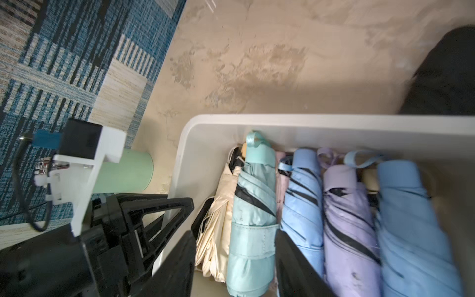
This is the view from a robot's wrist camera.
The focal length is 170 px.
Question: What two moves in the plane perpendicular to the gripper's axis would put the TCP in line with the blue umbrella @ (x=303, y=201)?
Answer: 7.6 cm to the right and 4.6 cm down

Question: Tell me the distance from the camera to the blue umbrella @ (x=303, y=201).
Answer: 18.7 cm

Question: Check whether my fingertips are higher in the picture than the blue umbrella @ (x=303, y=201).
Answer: no

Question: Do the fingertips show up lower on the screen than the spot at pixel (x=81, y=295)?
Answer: no

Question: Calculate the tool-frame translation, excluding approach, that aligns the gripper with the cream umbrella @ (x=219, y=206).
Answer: 2.3 cm to the left and 8.4 cm down

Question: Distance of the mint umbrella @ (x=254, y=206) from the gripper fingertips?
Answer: 9.7 cm

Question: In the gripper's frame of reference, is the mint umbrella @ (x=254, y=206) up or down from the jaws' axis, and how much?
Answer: 5.2 cm down

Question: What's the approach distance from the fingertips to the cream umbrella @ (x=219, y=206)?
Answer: 11.1 cm

